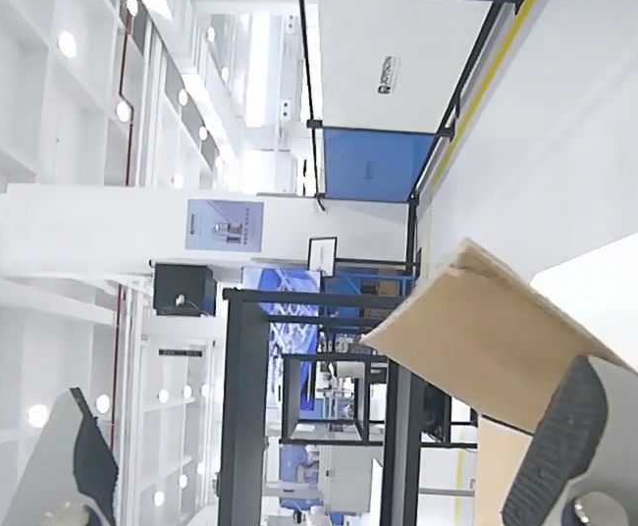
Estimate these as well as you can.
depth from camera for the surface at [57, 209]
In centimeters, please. 379
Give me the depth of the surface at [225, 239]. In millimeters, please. 3768
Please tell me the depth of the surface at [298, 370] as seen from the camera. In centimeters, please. 184
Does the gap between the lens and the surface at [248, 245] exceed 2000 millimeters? yes
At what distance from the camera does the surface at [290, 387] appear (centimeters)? 177
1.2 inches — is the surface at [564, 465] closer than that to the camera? no
